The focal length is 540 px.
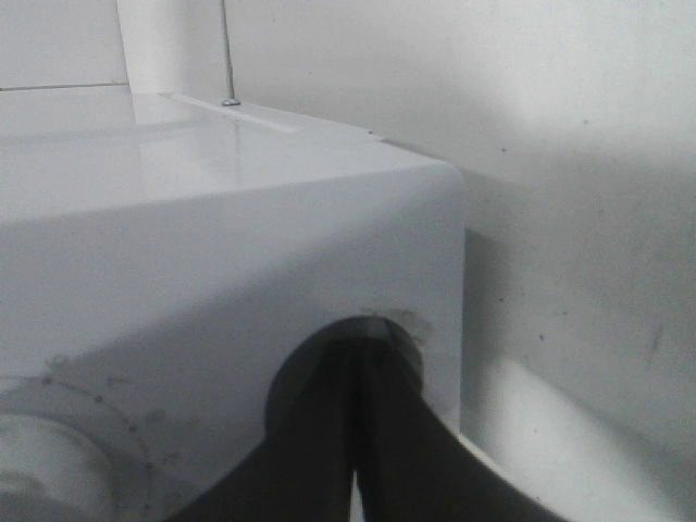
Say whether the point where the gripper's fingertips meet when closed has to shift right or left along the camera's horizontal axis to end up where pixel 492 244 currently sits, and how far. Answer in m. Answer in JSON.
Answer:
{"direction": "right", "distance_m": 0.035}

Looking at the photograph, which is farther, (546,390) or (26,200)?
(546,390)

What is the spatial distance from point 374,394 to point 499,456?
0.070 metres

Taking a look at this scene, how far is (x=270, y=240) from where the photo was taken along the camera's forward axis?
0.309 ft

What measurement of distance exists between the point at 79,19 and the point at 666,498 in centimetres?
86.3

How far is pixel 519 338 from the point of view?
0.130 m

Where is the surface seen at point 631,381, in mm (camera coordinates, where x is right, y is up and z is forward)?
(53, -26, 103)

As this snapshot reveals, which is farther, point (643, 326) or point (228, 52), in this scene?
point (228, 52)

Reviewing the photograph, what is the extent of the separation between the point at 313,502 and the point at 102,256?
1.90 inches

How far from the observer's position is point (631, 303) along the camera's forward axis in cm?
10.0

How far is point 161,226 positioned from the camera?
3.39 inches

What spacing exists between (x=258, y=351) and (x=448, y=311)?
0.042 meters

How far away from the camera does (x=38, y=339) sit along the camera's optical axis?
0.269 feet

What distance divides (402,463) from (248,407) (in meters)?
0.037

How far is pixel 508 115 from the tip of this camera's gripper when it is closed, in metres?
0.069

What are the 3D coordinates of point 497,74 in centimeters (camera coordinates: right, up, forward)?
(3.4, 3.7, 12.3)

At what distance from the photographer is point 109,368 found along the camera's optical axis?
0.087 m

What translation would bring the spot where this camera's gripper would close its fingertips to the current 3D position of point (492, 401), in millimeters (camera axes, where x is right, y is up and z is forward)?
(38, -12, 24)

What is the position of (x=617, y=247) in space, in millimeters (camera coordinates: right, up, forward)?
(50, -1, 101)

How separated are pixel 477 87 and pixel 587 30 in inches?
1.29

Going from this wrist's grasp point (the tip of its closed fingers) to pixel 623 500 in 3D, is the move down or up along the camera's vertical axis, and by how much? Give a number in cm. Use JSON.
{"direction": "down", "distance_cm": 2.1}

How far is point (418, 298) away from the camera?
0.364 ft

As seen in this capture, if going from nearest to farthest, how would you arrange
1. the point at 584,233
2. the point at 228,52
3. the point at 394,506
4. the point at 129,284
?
1. the point at 394,506
2. the point at 129,284
3. the point at 584,233
4. the point at 228,52

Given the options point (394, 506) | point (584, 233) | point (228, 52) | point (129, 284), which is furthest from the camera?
point (228, 52)

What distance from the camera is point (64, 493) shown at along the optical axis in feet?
0.250

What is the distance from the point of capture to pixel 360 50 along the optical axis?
0.182m

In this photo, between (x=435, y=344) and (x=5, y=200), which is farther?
(x=435, y=344)
